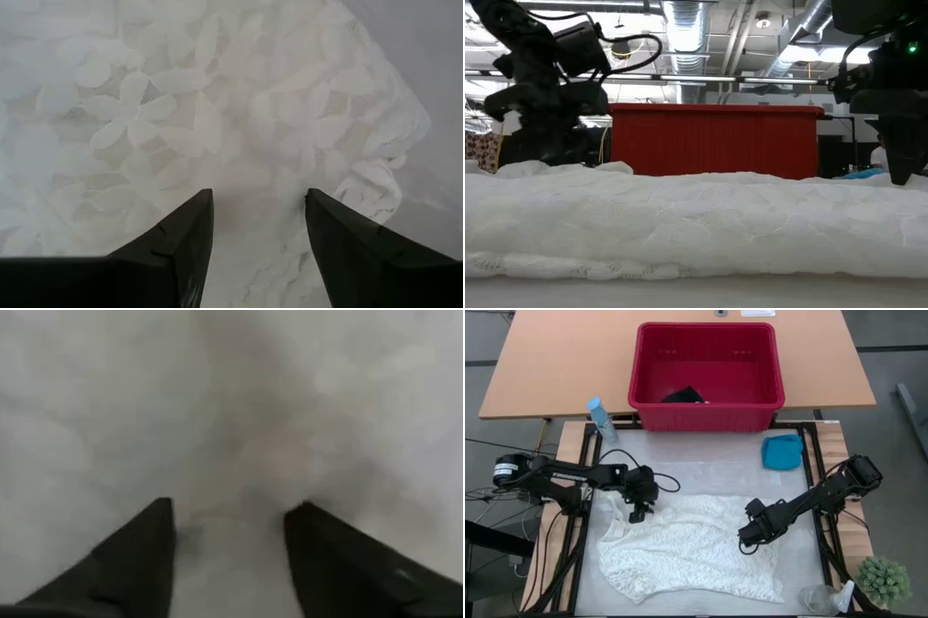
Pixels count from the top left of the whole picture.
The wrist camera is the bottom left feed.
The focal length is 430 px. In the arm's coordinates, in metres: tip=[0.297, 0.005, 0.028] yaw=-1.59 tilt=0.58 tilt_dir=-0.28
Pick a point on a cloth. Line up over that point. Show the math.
Cloth: at (293, 361)
Spot straight below the gripper: (220, 521)
Error right in the picture ≈ 0.021 m
Error up in the picture ≈ 0.045 m
Picture right, in the arm's axes = (cos(yaw), sin(yaw)) = (cos(-1.59), sin(-1.59)) = (-0.019, -1.000)
Picture up, in the arm's axes = (-sin(yaw), cos(yaw)) = (1.000, -0.019)
Move = error right * picture right + error up * picture up = 0.021 * (-0.019, -1.000) + 0.045 * (1.000, -0.019) = (0.045, -0.022) m
Target = tip + move = (0.297, 0.005) + (0.045, -0.022) = (0.342, -0.017) m
Length of the move = sqrt(0.045^2 + (-0.022)^2) = 0.050 m
Lined up before the move (within 0.02 m)? 0.050 >= 0.02, so no
